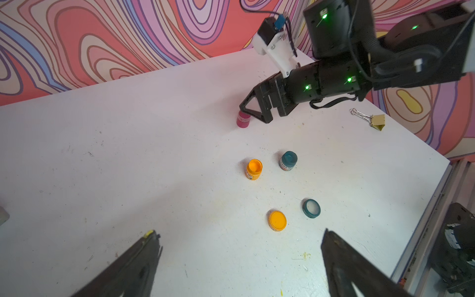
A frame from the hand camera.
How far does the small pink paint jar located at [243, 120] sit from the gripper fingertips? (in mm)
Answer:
It measures 338 mm.
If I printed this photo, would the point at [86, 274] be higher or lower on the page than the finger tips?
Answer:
In the photo, the point at [86, 274] appears lower than the finger tips.
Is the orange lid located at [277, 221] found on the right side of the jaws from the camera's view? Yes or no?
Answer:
Yes
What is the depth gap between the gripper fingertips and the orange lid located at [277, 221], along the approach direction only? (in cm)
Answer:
Close to 15.4 cm.
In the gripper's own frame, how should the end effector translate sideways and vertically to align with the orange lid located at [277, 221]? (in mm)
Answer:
Shift 73 mm right and 168 mm down.
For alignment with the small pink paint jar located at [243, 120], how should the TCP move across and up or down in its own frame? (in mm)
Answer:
You'd move 13 mm right and 46 mm down.
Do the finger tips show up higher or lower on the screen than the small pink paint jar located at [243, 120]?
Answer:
In the 2D image, the finger tips appear lower than the small pink paint jar located at [243, 120].
